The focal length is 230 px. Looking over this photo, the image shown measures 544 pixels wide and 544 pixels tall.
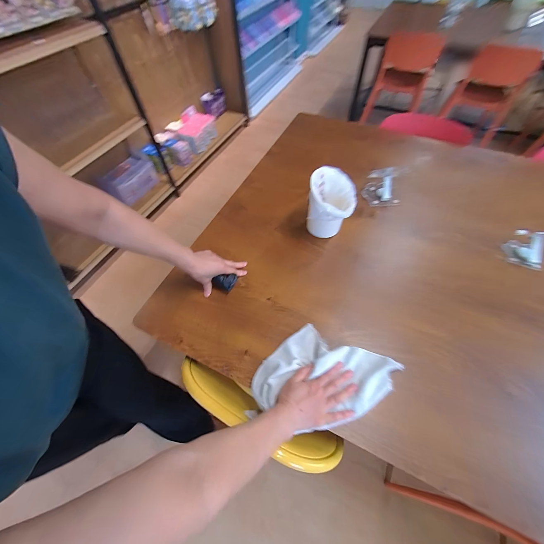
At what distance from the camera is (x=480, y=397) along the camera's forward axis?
497 mm

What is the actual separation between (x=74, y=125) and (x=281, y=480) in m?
2.333

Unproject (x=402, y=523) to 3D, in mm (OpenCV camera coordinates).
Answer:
(533, 1027, 949)

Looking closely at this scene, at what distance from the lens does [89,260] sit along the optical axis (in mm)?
1582

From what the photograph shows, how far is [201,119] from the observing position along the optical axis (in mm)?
2070

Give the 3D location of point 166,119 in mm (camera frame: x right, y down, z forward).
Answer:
(-874, -1265, 1927)

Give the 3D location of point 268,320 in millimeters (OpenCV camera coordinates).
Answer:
(-9, 127, 603)

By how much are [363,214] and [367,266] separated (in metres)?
0.203

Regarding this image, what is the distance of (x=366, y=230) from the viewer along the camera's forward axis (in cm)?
74.7

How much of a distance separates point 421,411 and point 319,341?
0.819 ft

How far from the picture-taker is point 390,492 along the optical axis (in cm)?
99.3

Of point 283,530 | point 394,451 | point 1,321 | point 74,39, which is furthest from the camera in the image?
point 74,39

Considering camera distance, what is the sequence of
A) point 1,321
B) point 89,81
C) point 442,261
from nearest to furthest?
point 1,321 < point 442,261 < point 89,81

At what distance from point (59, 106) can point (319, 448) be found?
219.4 centimetres

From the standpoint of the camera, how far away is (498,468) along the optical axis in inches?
17.19

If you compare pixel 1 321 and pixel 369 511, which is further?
pixel 369 511

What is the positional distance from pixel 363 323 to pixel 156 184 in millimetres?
1837

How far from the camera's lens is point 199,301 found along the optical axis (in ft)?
2.077

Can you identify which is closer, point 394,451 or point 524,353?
point 394,451

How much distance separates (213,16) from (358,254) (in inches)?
85.84

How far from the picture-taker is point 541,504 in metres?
0.408

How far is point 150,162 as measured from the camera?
173.9 centimetres

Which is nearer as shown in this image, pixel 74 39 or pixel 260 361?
pixel 260 361
